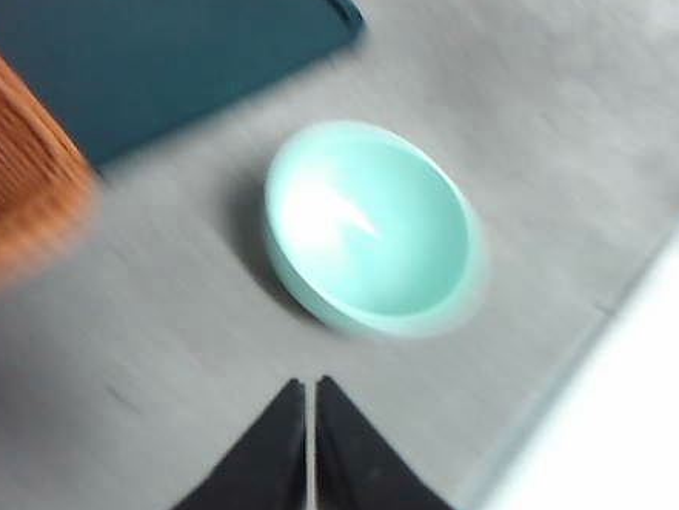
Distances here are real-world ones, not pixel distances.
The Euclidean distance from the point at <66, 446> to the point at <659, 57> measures 0.609 m.
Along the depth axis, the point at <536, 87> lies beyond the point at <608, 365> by 0.110 m.
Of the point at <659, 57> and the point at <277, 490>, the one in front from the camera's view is the point at <277, 490>.
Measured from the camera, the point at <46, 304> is 0.343 m away.
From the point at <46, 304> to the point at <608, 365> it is 0.343 m.
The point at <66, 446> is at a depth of 0.319 m.
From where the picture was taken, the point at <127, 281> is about 0.365 m away.
